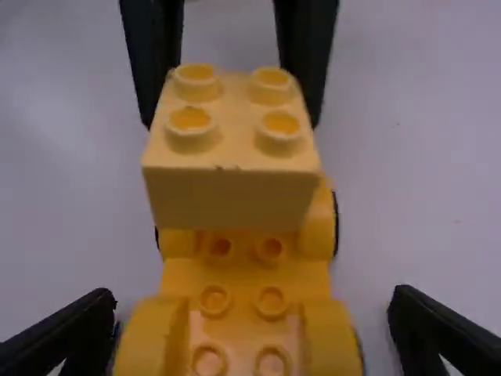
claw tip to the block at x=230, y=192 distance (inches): 2.0
